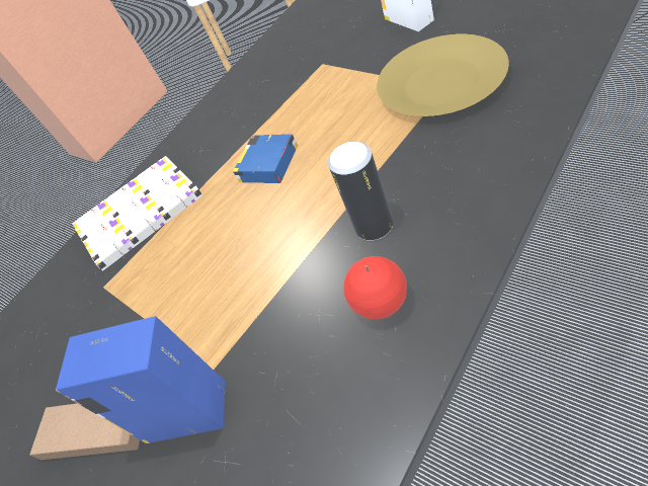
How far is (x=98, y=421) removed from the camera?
2.075ft

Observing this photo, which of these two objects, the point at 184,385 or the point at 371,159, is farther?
the point at 371,159

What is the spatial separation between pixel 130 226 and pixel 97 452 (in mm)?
357

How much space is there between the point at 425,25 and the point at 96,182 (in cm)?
184.0

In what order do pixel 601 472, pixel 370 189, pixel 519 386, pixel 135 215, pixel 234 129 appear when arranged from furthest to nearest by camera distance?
pixel 519 386 > pixel 601 472 > pixel 234 129 > pixel 135 215 > pixel 370 189

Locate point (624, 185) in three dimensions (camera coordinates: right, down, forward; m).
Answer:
(0.863, -0.165, 1.524)

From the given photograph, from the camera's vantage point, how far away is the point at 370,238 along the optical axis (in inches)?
27.38

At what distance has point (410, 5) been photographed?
93.8 centimetres

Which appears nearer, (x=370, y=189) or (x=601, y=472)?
(x=370, y=189)

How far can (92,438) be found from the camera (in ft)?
2.035

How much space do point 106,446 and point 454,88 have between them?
27.43 inches

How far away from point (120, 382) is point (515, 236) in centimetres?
46.7

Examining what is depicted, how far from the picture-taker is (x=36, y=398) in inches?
28.04

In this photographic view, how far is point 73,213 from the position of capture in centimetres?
227.2

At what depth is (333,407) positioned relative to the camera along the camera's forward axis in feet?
1.894

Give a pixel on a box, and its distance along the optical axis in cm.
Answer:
(143, 381), 50.1 cm

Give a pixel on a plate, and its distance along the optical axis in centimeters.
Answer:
(442,75), 86.4 centimeters

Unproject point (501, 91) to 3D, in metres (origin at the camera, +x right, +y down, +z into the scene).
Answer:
(0.270, -0.230, 0.804)

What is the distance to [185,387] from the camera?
54.3cm
